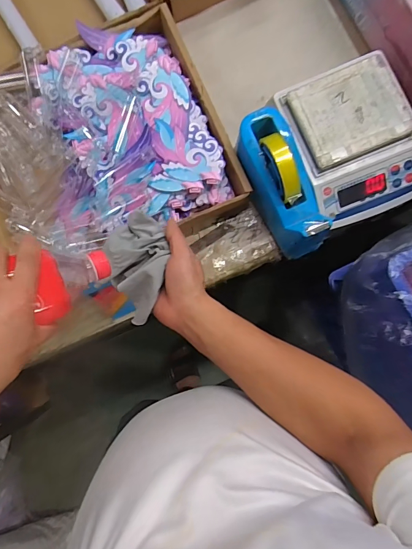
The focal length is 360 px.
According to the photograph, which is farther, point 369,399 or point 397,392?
point 397,392

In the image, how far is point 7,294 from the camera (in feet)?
0.919

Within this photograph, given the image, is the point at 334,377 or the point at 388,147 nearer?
the point at 334,377

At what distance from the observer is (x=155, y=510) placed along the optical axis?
27.5 cm

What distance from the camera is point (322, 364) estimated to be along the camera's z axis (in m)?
0.369

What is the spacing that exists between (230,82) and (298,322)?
683 millimetres

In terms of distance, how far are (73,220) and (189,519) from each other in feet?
1.482

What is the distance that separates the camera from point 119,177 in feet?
1.809

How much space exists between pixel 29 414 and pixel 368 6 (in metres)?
1.273

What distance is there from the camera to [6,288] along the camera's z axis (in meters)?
0.282

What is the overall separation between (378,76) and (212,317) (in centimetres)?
42.9

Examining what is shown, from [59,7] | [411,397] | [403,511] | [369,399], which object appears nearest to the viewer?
[403,511]

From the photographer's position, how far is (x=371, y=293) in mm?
504

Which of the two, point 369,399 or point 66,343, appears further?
point 66,343

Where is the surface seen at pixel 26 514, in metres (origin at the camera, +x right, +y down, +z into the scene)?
(-0.590, 0.785, 1.195)

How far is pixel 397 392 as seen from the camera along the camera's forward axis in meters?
0.503

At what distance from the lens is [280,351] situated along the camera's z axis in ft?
1.223

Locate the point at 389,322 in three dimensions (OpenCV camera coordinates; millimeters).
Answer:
(245, 64, 497)

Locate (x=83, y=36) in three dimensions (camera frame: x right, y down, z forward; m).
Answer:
(-0.198, -0.384, 0.574)

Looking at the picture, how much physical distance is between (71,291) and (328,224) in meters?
0.403

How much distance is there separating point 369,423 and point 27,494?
130.1cm

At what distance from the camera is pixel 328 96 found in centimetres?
52.4

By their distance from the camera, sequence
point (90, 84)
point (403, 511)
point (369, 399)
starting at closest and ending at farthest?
1. point (403, 511)
2. point (369, 399)
3. point (90, 84)
